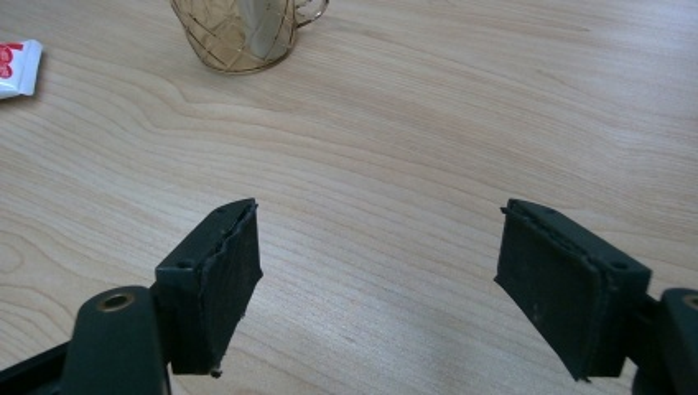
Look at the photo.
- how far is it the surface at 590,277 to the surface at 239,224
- Approximately 74 mm
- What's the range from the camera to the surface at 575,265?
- Approximately 70 mm
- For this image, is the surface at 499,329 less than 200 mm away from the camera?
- Yes
